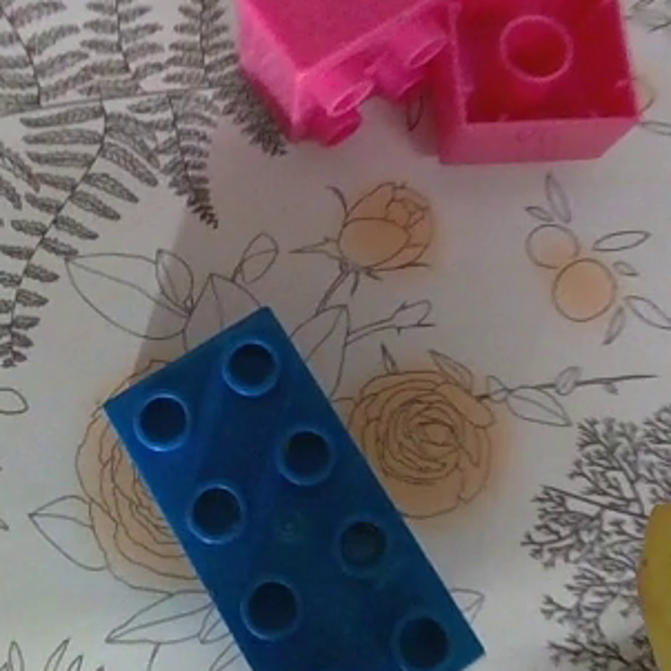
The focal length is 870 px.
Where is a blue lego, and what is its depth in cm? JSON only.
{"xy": [343, 616], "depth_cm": 13.0}
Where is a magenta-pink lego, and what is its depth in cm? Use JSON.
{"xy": [343, 25], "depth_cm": 14.3}
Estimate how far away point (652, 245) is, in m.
0.17
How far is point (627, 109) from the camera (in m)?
0.15
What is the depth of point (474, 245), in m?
0.17
